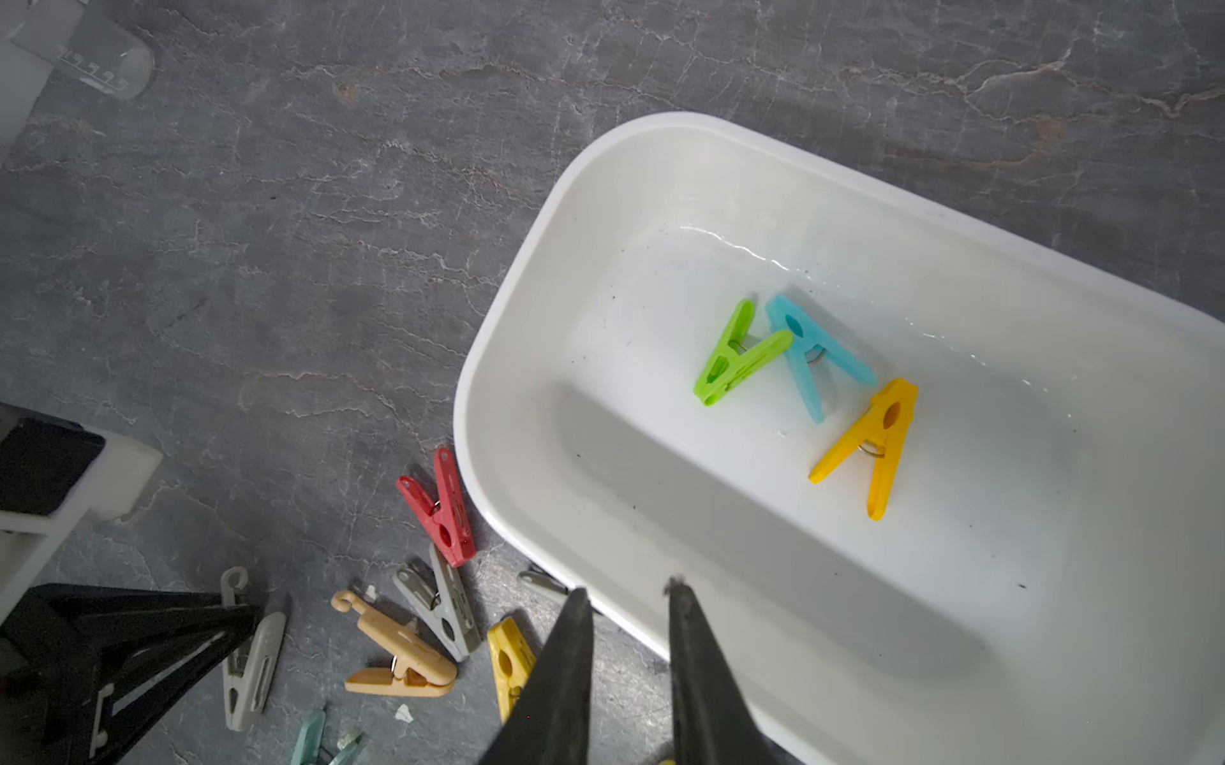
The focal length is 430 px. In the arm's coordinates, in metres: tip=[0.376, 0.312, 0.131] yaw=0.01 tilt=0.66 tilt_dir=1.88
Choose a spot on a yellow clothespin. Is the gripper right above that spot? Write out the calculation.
Yellow clothespin: at (875, 445)
Where the gripper would land: (674, 528)
Offset right in the picture: about 0.087 m
Offset up in the picture: about 0.036 m
Picture right, in the arm's axes = (cos(yaw), sin(yaw)) = (cos(0.01), sin(0.01)) = (1.000, 0.010)
Picture up, in the arm's axes = (-sin(yaw), cos(yaw)) = (-0.010, 1.000)
Move = offset right * picture right + offset up * picture up = 0.087 * (1.000, 0.010) + 0.036 * (-0.010, 1.000) = (0.087, 0.037) m
Target = tip + move = (0.376, 0.312) + (0.087, 0.037) = (0.463, 0.349) m
Distance to move = sqrt(0.087^2 + 0.037^2) = 0.095 m
Lined up (within 0.02 m)? 0.095 >= 0.02, so no
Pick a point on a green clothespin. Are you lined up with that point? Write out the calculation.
Green clothespin: at (736, 357)
Where the gripper would land: (674, 528)
Offset right in the picture: about 0.030 m
Offset up in the picture: about 0.072 m
Picture right, in the arm's axes = (cos(yaw), sin(yaw)) = (cos(0.01), sin(0.01)) = (1.000, 0.010)
Picture up, in the arm's axes = (-sin(yaw), cos(yaw)) = (-0.010, 1.000)
Move = offset right * picture right + offset up * picture up = 0.030 * (1.000, 0.010) + 0.072 * (-0.010, 1.000) = (0.029, 0.072) m
Target = tip + move = (0.376, 0.312) + (0.029, 0.072) = (0.405, 0.384) m
Distance to move = sqrt(0.029^2 + 0.072^2) = 0.078 m
Lined up (within 0.02 m)? 0.078 >= 0.02, so no
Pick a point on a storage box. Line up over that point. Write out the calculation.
Storage box: at (531, 317)
Where the gripper would land: (674, 528)
Offset right in the picture: about -0.052 m
Offset up in the picture: about 0.083 m
Picture right, in the arm's axes = (cos(yaw), sin(yaw)) = (cos(0.01), sin(0.01)) = (1.000, 0.010)
Picture up, in the arm's axes = (-sin(yaw), cos(yaw)) = (-0.010, 1.000)
Move = offset right * picture right + offset up * picture up = -0.052 * (1.000, 0.010) + 0.083 * (-0.010, 1.000) = (-0.053, 0.082) m
Target = tip + move = (0.376, 0.312) + (-0.053, 0.082) = (0.323, 0.394) m
Distance to move = sqrt((-0.053)^2 + 0.082^2) = 0.098 m
Lined up before moving (within 0.02 m)? 0.098 >= 0.02, so no
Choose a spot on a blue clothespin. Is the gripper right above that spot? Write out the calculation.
Blue clothespin: at (811, 357)
Where the gripper would land: (674, 528)
Offset right in the picture: about 0.064 m
Offset up in the picture: about 0.073 m
Picture right, in the arm's axes = (cos(yaw), sin(yaw)) = (cos(0.01), sin(0.01)) = (1.000, 0.010)
Picture up, in the arm's axes = (-sin(yaw), cos(yaw)) = (-0.010, 1.000)
Move = offset right * picture right + offset up * picture up = 0.064 * (1.000, 0.010) + 0.073 * (-0.010, 1.000) = (0.063, 0.074) m
Target = tip + move = (0.376, 0.312) + (0.063, 0.074) = (0.439, 0.386) m
Distance to move = sqrt(0.063^2 + 0.074^2) = 0.097 m
Lined up (within 0.02 m)? 0.097 >= 0.02, so no
